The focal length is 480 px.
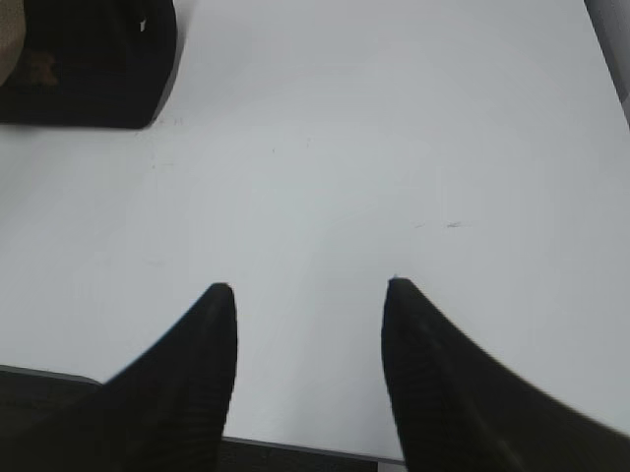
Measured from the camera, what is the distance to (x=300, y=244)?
0.36 m

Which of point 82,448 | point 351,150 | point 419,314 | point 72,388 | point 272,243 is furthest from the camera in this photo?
point 351,150

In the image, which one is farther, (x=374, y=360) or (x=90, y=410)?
(x=374, y=360)

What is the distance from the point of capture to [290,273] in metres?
0.35

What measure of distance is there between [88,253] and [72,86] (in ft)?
0.48

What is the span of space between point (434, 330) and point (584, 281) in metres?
0.30

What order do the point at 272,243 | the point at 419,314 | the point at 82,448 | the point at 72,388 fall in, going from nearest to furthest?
1. the point at 82,448
2. the point at 419,314
3. the point at 72,388
4. the point at 272,243

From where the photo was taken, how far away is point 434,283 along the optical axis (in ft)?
1.12

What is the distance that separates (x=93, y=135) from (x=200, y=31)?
165mm

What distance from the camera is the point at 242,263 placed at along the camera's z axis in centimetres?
35.0

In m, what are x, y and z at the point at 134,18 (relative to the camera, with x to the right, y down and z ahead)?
(-0.151, -0.165, 0.402)

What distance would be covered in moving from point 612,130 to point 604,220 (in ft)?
0.34

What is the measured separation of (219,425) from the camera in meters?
0.10

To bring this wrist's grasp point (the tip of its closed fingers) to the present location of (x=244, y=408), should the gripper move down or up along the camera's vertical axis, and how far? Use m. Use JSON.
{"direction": "down", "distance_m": 0.090}

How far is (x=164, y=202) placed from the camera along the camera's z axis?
381 millimetres

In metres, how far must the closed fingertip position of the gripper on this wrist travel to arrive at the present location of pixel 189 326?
0.04

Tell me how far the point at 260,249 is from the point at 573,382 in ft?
0.73

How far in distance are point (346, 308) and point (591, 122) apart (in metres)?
0.29

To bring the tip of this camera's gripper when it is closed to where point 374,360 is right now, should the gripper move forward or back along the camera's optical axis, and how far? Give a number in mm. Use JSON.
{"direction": "forward", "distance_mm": 190}

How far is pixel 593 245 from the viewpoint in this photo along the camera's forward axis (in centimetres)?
36.1

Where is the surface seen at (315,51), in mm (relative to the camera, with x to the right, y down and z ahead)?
(-2, -169, 490)

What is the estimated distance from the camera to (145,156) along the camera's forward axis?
16.03 inches

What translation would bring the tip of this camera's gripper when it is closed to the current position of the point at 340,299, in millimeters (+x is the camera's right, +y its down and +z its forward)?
(17, 31, 214)

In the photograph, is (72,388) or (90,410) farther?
(72,388)

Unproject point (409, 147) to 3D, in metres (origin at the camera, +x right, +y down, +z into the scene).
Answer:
(0.079, -0.060, 0.416)

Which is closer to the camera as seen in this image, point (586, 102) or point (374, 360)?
point (374, 360)

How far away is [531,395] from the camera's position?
0.240ft
